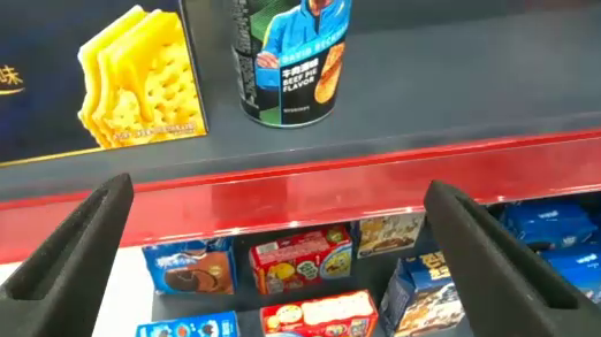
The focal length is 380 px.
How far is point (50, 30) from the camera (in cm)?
20.9
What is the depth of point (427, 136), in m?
0.252
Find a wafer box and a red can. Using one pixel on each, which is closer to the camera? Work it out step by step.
Wafer box: at (37, 79), depth: about 22.9 cm
Red can: at (316, 326), depth: about 52.4 cm
Comparison: 22.9 < 52.4
Answer: wafer box
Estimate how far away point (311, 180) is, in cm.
25.0
